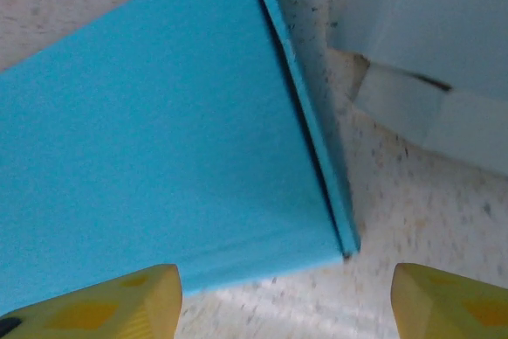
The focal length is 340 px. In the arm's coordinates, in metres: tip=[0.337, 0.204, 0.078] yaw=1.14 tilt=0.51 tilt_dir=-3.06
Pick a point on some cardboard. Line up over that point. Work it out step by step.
Cardboard: at (161, 140)
Where the gripper would land: (310, 245)
Offset right in the picture ≈ -0.064 m
Offset up in the picture ≈ 0.040 m
Picture right, in the arm's axes = (cos(yaw), sin(yaw)) = (cos(1.14), sin(1.14)) = (0.418, 0.909)
Picture up, in the arm's axes = (-sin(yaw), cos(yaw)) = (-0.909, 0.418)
Move = offset right × picture right + offset up × picture up = -0.064 × (0.418, 0.909) + 0.040 × (-0.909, 0.418) = (-0.063, -0.041) m
New position = tip + move = (0.337, 0.204) + (-0.063, -0.041) = (0.274, 0.163) m
Distance to move = √((-0.063)² + (-0.041)²) = 0.075 m
Lined up to begin with (within 0.02 m)? 0.075 ≥ 0.02, so no
